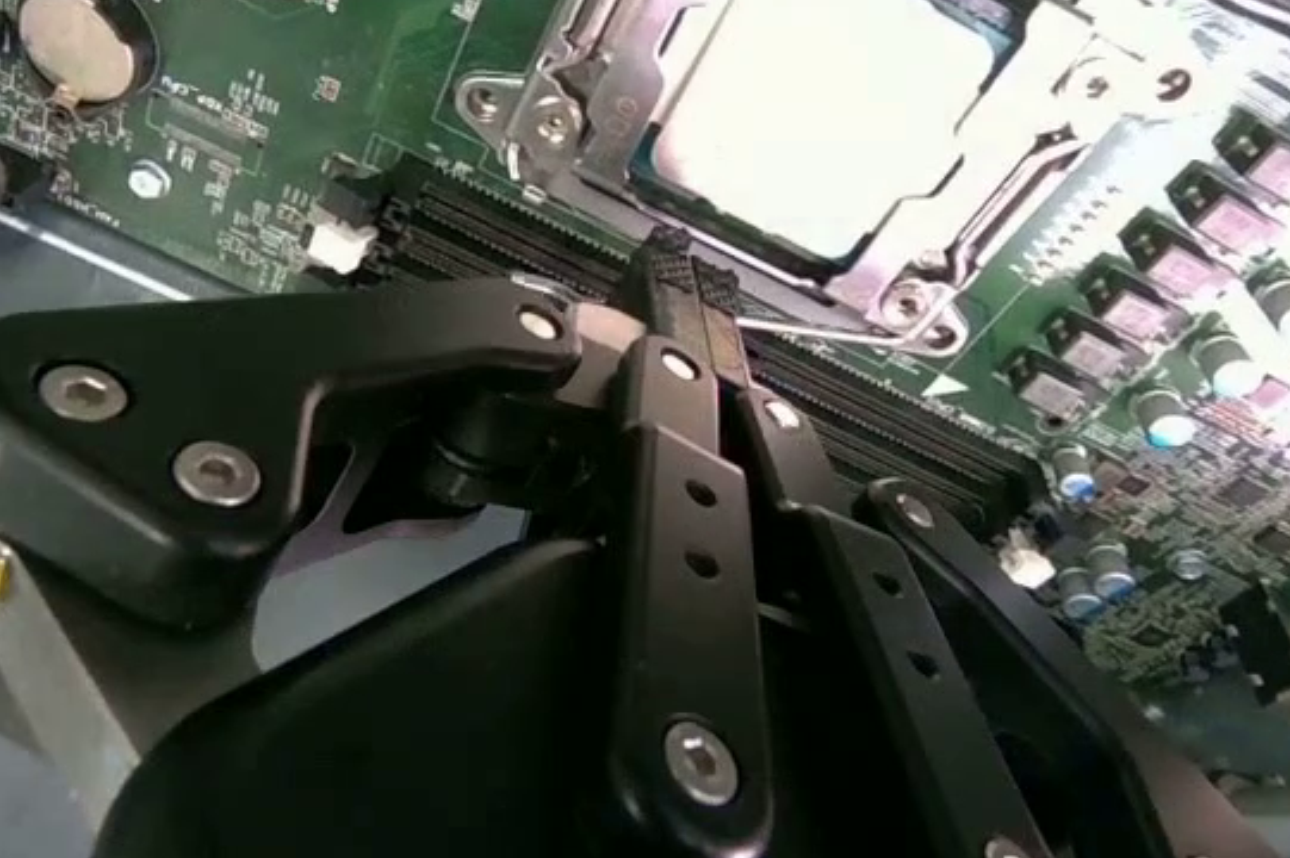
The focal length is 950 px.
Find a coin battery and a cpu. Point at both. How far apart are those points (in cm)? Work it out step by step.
Coin battery: at (84, 44), depth ~ 15.9 cm
Cpu: at (840, 82), depth ~ 14.3 cm
Offset in the image plane ~ 12.4 cm
Depth offset = 15.9 - 14.3 = 1.6 cm
Straight-line distance = sqrt(offset in the image plane**2 + depth offset**2) = sqrt(12.4**2 + 1.6**2) = 12.5 cm
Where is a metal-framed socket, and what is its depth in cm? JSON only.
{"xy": [625, 15], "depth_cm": 14.3}
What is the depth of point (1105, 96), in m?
0.14
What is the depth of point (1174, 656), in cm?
22.3
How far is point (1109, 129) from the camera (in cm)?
15.0
